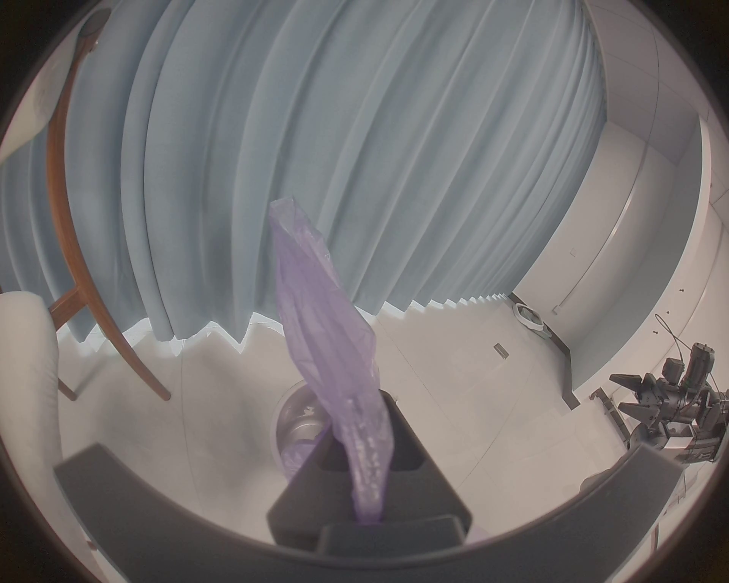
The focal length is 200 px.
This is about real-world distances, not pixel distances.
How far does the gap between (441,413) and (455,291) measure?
79.5 centimetres

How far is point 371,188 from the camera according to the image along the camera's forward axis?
492mm

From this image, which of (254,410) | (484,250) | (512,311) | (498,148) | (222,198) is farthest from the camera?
(512,311)

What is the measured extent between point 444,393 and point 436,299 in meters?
0.58

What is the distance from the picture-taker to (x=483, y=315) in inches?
54.85

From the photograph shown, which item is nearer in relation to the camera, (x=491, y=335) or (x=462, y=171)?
(x=462, y=171)

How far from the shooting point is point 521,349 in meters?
1.24

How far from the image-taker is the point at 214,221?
1.192ft

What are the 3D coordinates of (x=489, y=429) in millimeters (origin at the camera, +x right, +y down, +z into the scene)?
(517, 572, 630)

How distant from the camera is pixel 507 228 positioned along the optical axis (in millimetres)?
992

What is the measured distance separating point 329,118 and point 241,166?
19.7cm

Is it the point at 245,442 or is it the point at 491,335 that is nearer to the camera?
the point at 245,442

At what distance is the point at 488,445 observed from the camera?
1.857ft

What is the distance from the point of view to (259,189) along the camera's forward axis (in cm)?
35.2

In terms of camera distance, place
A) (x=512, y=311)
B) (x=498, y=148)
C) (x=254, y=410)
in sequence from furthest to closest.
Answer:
1. (x=512, y=311)
2. (x=498, y=148)
3. (x=254, y=410)

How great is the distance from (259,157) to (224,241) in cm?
20.5

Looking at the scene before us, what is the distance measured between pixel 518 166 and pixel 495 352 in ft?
3.45

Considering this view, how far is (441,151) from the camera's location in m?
0.49

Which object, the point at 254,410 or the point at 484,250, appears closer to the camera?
the point at 254,410

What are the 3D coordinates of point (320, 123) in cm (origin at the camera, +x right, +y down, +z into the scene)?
(-9.2, -34.2, 31.7)

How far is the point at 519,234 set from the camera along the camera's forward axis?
3.666 ft

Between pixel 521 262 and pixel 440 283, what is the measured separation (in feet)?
3.75

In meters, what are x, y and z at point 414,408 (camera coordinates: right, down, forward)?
(0.171, 0.407, 0.612)
